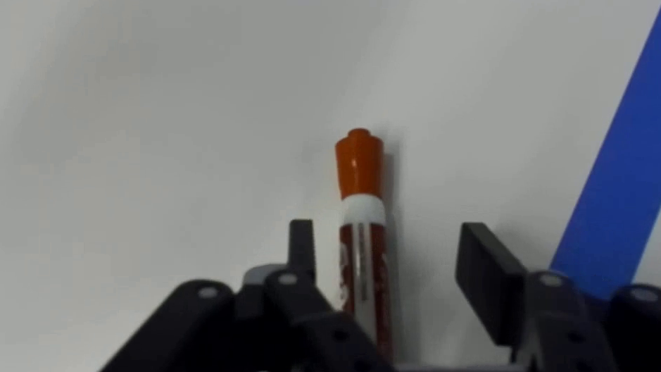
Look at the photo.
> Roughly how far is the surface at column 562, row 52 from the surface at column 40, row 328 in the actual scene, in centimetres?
23.9
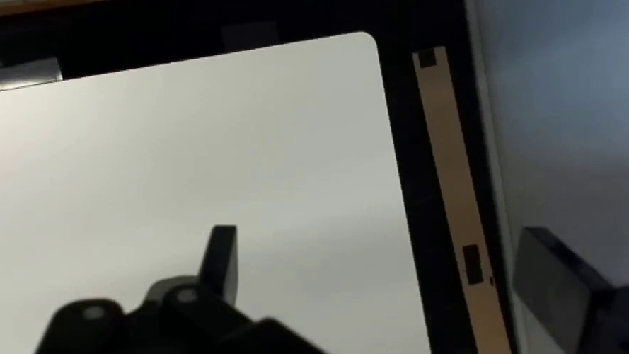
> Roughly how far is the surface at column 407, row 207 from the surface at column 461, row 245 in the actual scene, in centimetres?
21.0
